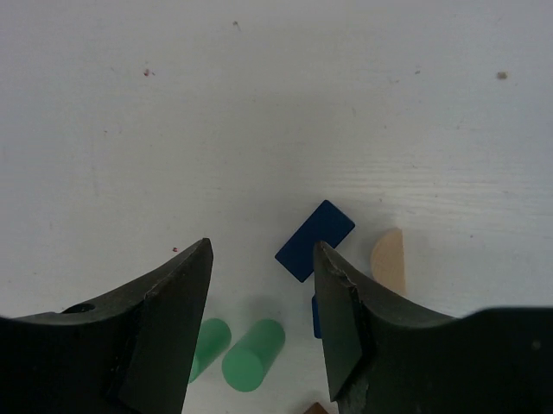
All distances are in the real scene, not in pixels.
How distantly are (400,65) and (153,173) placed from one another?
0.220 meters

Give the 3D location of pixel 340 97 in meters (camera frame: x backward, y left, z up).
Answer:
(-0.259, -0.049, 0.089)

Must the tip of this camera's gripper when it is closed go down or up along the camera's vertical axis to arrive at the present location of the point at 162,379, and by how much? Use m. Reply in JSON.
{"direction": "down", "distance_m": 0.029}

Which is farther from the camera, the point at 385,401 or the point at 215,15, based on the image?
the point at 215,15

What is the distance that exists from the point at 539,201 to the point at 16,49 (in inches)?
18.81

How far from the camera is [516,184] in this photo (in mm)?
231

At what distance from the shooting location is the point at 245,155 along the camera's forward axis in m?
0.278

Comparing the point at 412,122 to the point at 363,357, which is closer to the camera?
the point at 363,357

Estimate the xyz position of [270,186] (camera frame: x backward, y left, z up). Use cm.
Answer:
(-27.3, 0.5, 2.1)

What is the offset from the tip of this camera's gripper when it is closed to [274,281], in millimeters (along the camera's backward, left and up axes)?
(-124, -4, -40)

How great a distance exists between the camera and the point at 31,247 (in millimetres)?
334

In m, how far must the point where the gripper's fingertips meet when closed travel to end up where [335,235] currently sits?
0.109

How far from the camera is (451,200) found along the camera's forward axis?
0.241m

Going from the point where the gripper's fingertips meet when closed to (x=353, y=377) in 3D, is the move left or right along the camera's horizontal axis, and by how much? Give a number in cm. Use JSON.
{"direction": "right", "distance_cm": 2.5}

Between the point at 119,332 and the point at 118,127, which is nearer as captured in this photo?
the point at 119,332

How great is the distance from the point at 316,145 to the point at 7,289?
0.342m

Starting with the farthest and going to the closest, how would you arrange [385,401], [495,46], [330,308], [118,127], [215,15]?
1. [118,127]
2. [215,15]
3. [495,46]
4. [330,308]
5. [385,401]

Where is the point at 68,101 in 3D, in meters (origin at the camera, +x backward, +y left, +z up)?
(-0.321, 0.199, 0.106)

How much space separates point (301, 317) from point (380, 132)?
0.511 feet

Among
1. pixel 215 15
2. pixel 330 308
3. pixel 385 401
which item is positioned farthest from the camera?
pixel 215 15

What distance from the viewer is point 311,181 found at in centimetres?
26.5

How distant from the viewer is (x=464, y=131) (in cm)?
23.9

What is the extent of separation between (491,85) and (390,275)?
0.151 m

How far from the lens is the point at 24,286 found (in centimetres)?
33.6

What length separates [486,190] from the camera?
23.6cm

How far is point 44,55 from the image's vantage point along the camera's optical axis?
327 millimetres

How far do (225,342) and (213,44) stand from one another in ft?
0.815
